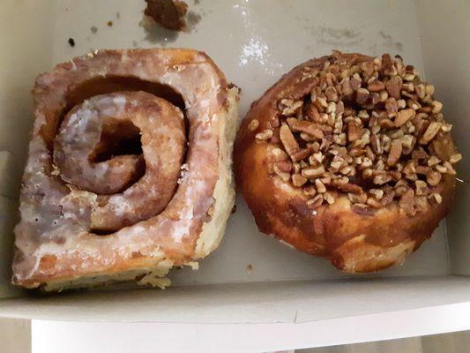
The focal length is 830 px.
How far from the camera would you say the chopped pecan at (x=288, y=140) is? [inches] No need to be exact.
16 inches
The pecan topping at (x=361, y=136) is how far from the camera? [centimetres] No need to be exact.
40 centimetres
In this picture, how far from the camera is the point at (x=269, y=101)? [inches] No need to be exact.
16 inches
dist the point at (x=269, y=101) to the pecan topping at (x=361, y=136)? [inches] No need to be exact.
2 inches
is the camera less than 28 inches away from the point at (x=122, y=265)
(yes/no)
Yes
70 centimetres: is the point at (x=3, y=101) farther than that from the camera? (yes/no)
No
